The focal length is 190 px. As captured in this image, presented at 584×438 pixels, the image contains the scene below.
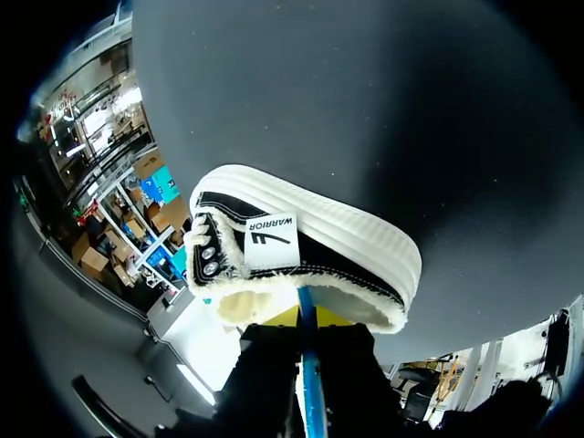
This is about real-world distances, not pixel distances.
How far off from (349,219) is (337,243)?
1.8cm

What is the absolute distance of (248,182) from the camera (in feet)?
0.51

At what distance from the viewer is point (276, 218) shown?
0.13 meters

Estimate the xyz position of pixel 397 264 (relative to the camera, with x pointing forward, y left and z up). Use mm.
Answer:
(102, -54, -18)

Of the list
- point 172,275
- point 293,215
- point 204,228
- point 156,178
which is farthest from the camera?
point 172,275

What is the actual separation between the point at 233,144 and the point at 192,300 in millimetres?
3598

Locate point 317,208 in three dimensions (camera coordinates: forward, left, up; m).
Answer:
(0.128, -0.009, 0.016)

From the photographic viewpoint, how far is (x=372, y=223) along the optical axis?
4.46 inches

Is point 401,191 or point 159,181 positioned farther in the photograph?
point 159,181

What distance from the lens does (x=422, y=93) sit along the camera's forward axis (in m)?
0.05

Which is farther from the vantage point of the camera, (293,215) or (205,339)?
(205,339)

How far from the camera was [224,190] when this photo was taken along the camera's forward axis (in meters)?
0.16

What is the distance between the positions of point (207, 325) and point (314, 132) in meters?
3.62

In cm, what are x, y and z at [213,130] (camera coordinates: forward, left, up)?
(15.9, 9.2, 10.3)

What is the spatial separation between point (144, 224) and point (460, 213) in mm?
2855

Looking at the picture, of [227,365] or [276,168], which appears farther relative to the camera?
[227,365]

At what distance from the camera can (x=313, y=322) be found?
100mm

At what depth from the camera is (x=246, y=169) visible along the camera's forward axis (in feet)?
0.54

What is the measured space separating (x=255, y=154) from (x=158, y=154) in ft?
5.05

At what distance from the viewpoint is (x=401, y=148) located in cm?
7.8

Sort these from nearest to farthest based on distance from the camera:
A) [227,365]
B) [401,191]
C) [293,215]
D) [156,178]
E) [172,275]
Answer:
1. [401,191]
2. [293,215]
3. [156,178]
4. [227,365]
5. [172,275]

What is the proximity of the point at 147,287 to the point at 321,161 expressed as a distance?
12.381 feet

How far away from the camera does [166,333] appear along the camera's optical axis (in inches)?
96.03
